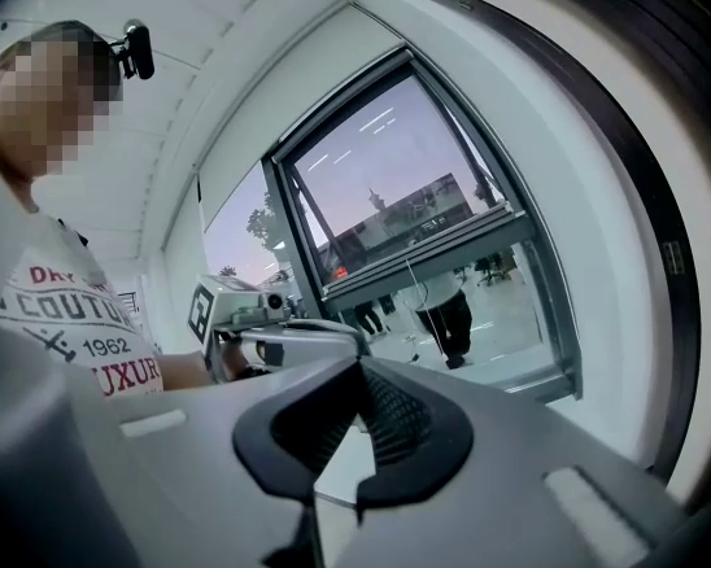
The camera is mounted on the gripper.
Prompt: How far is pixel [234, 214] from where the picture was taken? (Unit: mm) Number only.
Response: 1071

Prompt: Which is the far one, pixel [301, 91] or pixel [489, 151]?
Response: pixel [301, 91]

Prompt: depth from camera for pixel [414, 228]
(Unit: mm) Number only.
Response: 653

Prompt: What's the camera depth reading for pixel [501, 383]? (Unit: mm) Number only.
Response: 669

